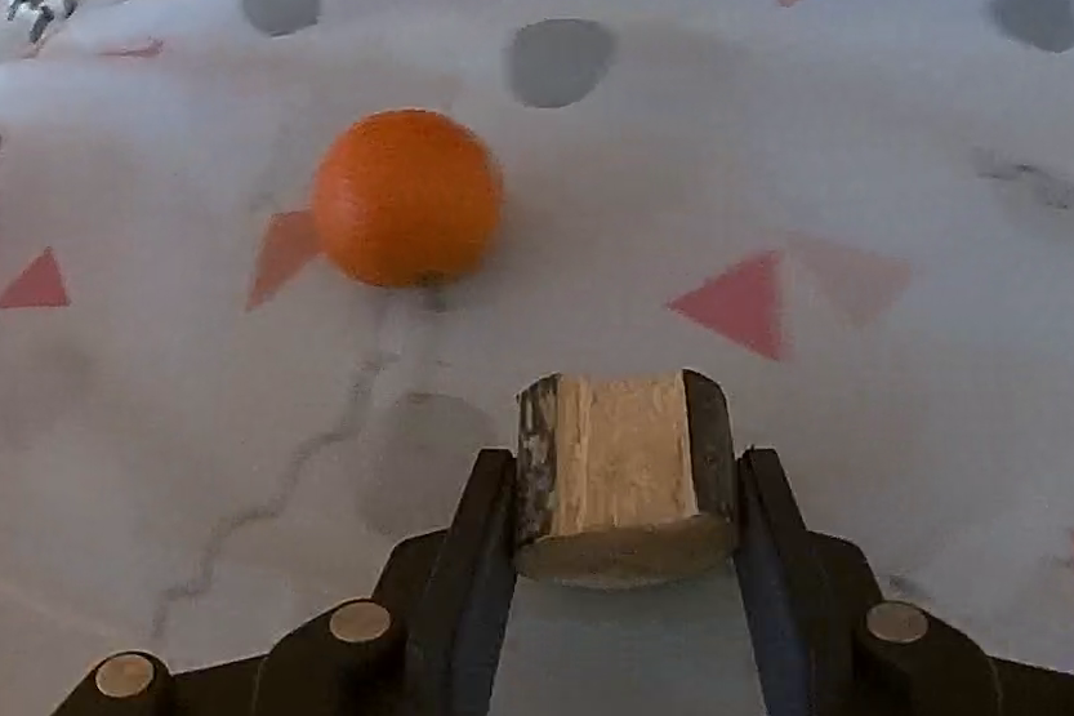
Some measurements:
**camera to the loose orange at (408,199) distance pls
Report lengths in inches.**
5.8 in

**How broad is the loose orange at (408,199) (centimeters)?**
4.0 cm

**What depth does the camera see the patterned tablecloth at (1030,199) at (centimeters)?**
16.9 cm

